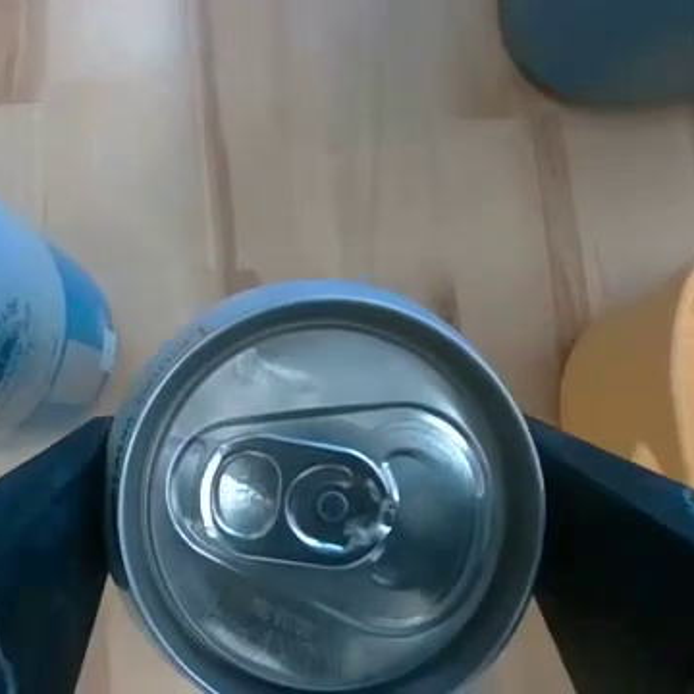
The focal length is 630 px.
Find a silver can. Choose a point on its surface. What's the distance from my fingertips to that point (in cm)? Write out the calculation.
Where the fingertips would meet: pixel (326, 449), depth ≈ 10.9 cm
Silver can: pixel (328, 504), depth ≈ 8.1 cm
Forward = object depth - fingertip depth = 8.1 - 10.9 = -2.8 cm
Right of the fingertips ≈ -0.2 cm
Down from the fingertips ≈ 0.2 cm
Total distance = sqrt(forward^2 + right^2 + down^2) = sqrt((-2.8)^2 + (-0.2)^2 + 0.2^2) = 2.8 cm
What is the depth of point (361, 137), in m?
0.213
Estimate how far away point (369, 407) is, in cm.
8.3
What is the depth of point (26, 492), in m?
0.075
